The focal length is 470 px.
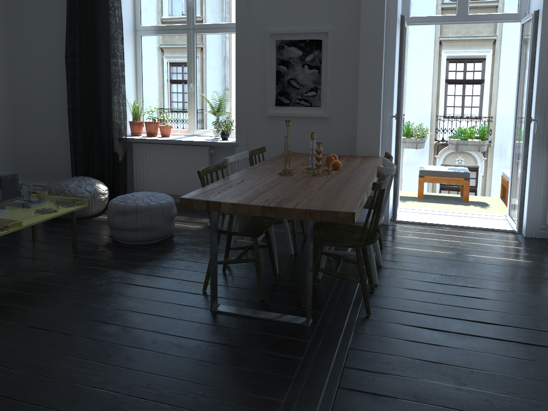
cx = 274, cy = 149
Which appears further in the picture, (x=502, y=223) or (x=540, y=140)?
(x=502, y=223)

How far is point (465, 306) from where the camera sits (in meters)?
2.96

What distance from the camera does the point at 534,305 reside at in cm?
299

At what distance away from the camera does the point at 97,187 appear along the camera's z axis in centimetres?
501

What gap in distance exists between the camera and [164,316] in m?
2.81

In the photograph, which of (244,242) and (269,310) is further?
(244,242)

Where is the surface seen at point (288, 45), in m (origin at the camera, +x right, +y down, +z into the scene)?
(0.15, -1.08, 4.90)

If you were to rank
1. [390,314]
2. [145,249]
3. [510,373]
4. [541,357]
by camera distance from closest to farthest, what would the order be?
1. [510,373]
2. [541,357]
3. [390,314]
4. [145,249]

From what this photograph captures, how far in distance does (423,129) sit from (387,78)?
6.14 feet

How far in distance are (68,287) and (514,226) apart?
3.93 m

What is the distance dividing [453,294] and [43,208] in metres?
9.56

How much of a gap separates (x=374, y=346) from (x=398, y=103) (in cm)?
262

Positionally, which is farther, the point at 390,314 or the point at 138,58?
the point at 138,58

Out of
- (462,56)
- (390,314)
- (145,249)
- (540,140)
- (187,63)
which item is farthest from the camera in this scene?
(462,56)

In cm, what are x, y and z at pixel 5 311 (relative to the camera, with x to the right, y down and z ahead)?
(-161, 97, 283)

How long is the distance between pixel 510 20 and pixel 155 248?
4039 millimetres

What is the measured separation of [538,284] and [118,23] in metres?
4.76

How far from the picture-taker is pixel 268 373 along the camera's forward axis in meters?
2.25

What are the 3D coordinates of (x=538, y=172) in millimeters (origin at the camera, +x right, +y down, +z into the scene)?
(2425, 208, 4318)

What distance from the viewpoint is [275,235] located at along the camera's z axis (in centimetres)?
438

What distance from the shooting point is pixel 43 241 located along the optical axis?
163 inches

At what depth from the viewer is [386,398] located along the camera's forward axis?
2073mm

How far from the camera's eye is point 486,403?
2.04 metres
